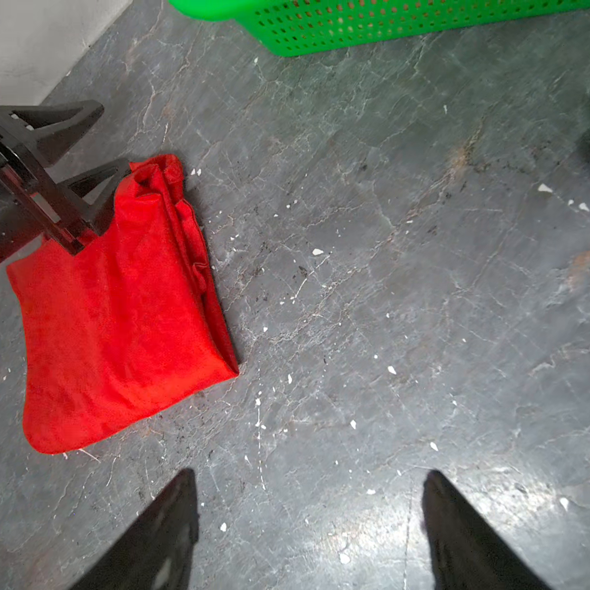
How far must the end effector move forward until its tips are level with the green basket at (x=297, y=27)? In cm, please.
23.3 cm
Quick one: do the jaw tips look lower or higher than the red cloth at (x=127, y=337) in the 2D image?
Lower
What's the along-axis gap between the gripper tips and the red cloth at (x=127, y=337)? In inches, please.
7.7 in
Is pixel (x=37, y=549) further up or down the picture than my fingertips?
Down
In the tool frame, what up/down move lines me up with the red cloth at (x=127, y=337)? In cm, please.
Down: 8.1 cm
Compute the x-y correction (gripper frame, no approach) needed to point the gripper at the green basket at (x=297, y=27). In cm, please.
Left: 0.8 cm / up: 14.1 cm
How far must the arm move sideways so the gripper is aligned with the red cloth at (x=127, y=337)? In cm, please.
Left: 16.8 cm
